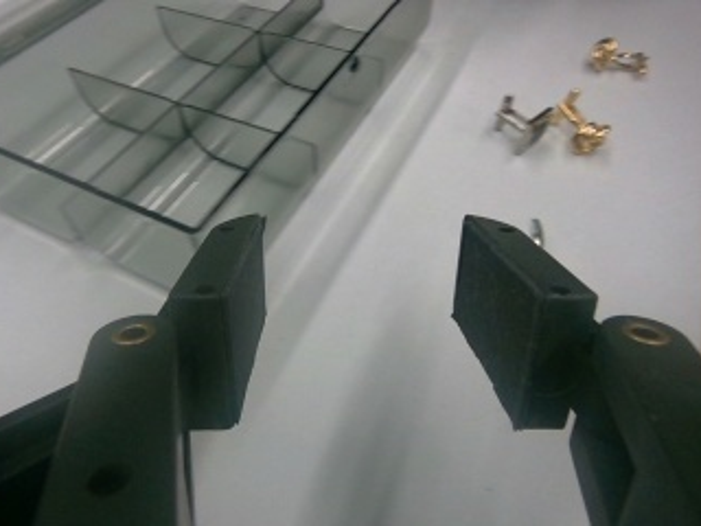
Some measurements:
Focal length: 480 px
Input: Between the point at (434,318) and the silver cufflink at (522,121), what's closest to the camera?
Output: point at (434,318)
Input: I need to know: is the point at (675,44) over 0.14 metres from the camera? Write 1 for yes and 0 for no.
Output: 1
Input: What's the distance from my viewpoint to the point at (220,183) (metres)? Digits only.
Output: 0.190
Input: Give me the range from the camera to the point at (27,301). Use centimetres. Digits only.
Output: 15.9
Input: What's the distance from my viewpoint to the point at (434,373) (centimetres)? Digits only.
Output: 14.3
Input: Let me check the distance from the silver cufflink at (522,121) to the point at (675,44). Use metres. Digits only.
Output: 0.120
